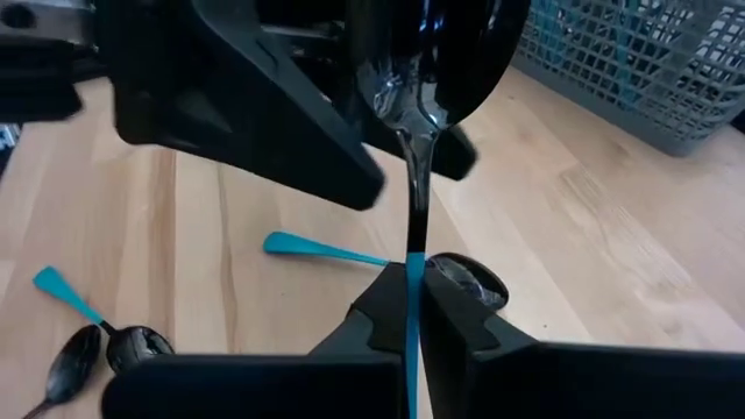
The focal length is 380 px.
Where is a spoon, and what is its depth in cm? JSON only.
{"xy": [76, 360], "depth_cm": 25.7}
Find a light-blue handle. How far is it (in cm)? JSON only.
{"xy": [50, 283], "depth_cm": 30.7}
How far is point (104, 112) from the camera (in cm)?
45.7
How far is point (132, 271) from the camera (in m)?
0.314
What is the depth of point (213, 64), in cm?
9.2
